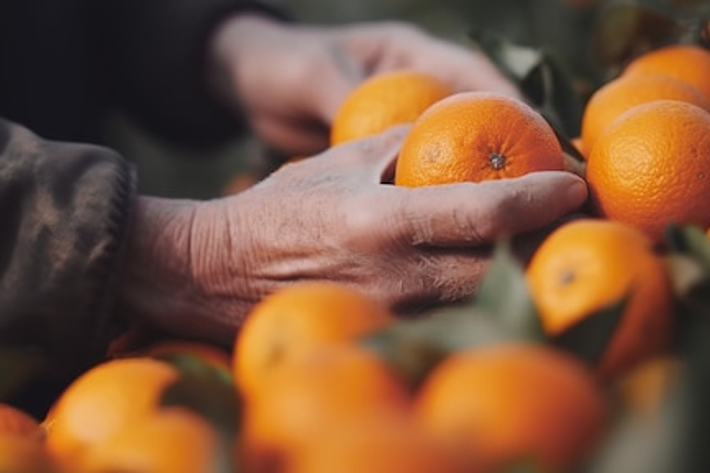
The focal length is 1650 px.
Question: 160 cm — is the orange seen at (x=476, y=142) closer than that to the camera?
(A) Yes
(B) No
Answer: (A) Yes

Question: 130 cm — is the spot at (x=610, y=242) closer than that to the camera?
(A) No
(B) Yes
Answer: (B) Yes

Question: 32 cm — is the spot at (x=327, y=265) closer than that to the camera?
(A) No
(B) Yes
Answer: (A) No

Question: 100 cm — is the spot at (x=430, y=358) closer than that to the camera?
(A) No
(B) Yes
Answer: (B) Yes

